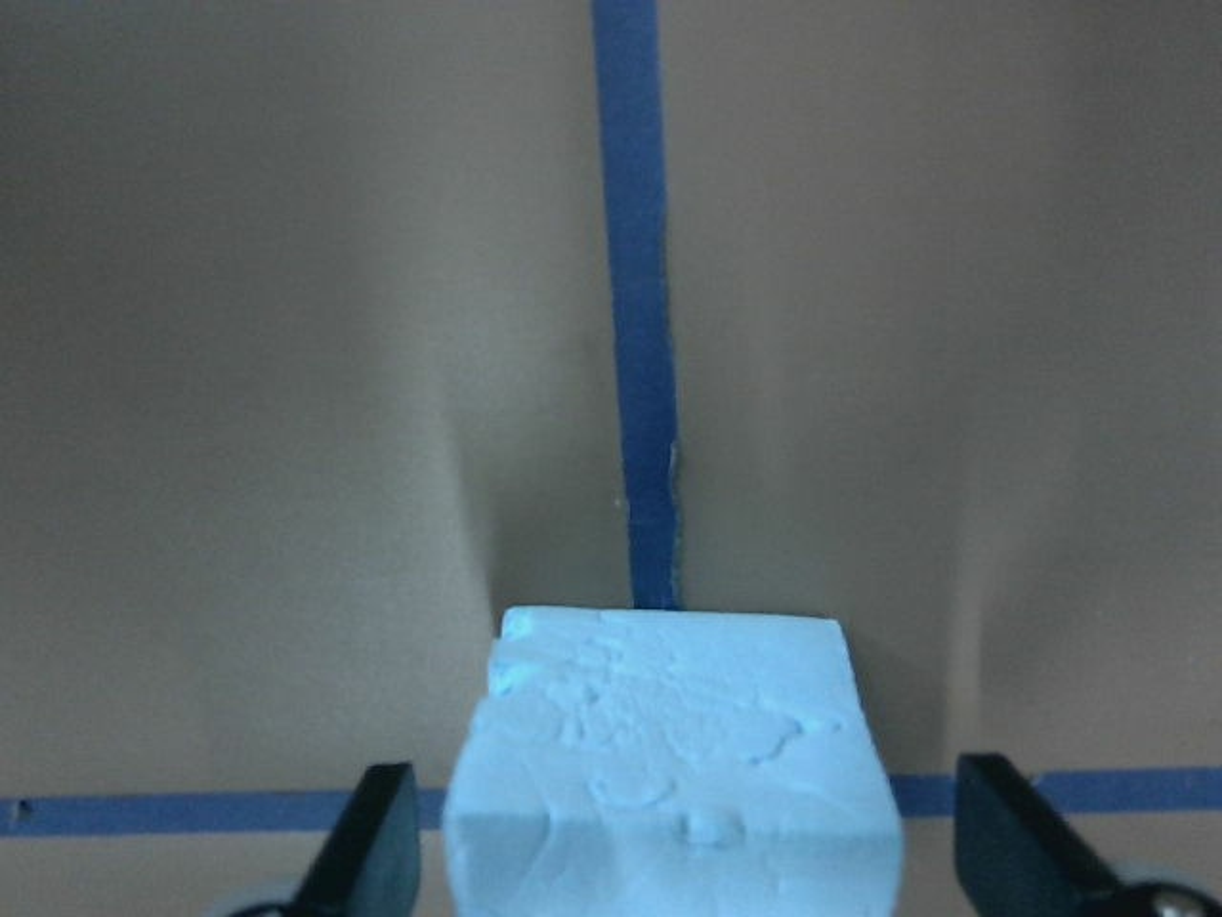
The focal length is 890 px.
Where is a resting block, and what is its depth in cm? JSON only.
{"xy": [663, 763], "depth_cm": 12.3}
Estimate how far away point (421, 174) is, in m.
0.148
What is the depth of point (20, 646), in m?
0.180
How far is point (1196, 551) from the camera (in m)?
0.156
